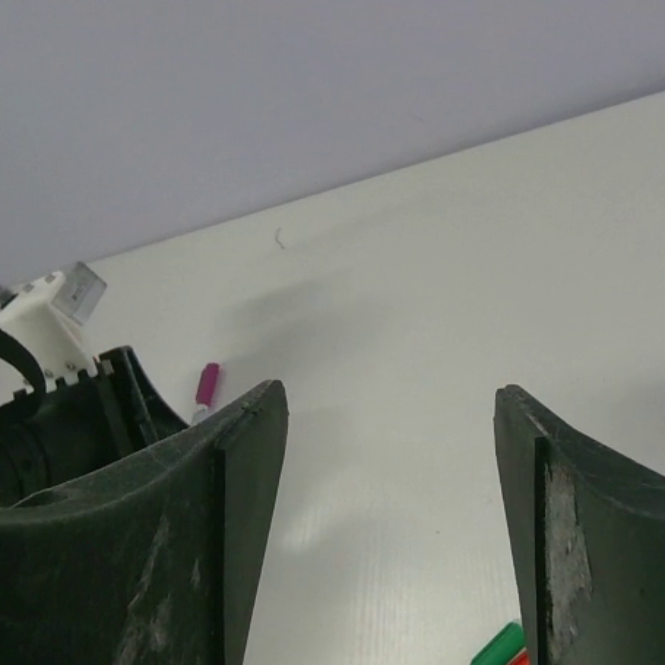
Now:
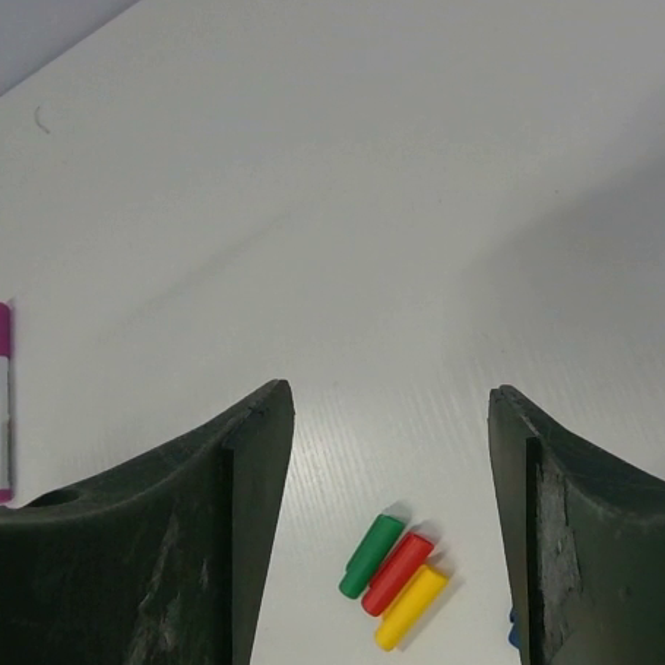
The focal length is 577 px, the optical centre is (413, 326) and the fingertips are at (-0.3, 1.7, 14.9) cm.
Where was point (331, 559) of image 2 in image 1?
[458, 651]
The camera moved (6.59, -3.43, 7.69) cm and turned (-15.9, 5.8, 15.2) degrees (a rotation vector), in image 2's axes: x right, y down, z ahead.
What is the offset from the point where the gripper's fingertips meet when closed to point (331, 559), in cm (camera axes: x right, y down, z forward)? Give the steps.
In image 1: (458, 651)
Lens distortion: small
Corrected for the turn = (458, 651) rotated by (15.9, -5.8, -15.2) degrees = (453, 452)
Parallax in x = 453 − 331 = 122 px
Pixels from centre = 453 − 413 = 40 px
Depth = (focal length × move right − pixels from centre × move ahead) ÷ parallax = (577 × 6.59 − 40 × 7.69) ÷ 122 = (3802.43 − 307.6) ÷ 122 = 3494.83 ÷ 122 = 28.6 cm
Right of the camera = (x − centre x) × depth ÷ focal length = (331 − 413) × 28.6 ÷ 577 = -4.1 cm
Down from the camera = (y − centre y) × depth ÷ focal length = (559 − 326) × 28.6 ÷ 577 = 11.5 cm
From the fingertips = (right, down, depth) − fingertips = (-4.1, 11.5, 28.6) − (-0.3, 1.7, 14.9) = (-3.8, 9.8, 13.7) cm
Is that point where the fingertips would close? no
